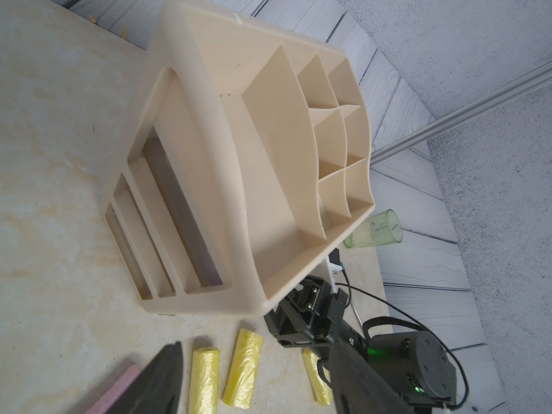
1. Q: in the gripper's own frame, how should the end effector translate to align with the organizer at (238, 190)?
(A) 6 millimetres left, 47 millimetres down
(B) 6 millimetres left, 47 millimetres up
(B)
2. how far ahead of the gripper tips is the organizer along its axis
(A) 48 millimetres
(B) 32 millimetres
(A)
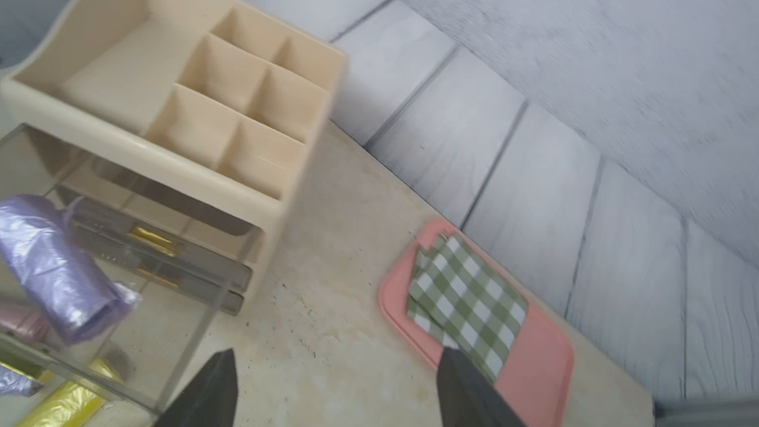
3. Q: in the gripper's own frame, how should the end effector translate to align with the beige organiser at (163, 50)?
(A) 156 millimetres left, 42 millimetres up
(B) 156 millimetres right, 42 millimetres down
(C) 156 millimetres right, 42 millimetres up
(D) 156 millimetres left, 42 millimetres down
(A)
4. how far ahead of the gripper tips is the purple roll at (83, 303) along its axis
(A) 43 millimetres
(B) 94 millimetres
(B)
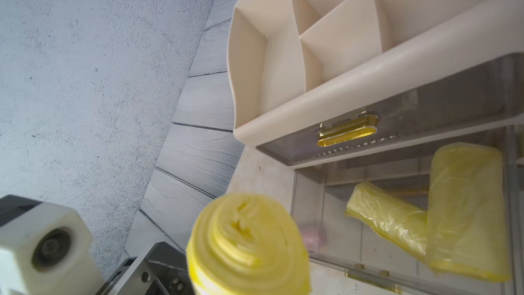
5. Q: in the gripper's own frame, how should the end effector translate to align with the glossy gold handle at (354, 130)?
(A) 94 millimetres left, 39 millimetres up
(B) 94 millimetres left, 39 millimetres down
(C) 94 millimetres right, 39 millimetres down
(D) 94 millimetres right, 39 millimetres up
(D)
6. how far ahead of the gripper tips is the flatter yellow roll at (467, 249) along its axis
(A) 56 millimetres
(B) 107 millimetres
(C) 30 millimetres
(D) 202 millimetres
(A)
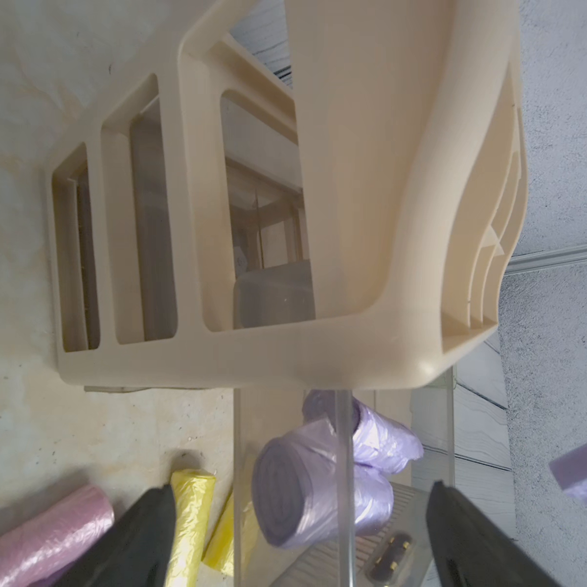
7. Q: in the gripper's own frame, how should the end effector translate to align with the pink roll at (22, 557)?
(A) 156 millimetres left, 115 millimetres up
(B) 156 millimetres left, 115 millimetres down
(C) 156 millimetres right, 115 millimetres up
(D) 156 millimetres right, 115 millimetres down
(B)
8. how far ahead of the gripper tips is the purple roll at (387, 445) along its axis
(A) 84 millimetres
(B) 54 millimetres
(A)
